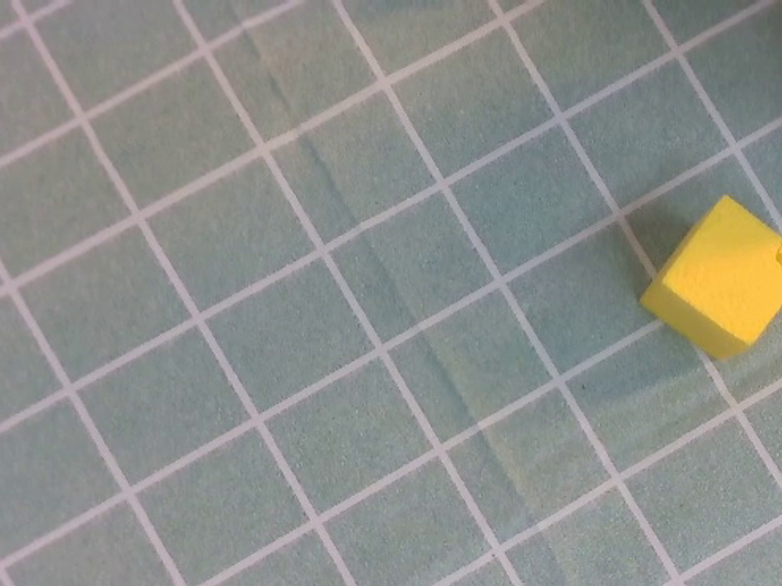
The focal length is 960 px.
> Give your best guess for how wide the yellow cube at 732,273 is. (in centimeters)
3.6
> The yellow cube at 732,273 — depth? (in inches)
12.0
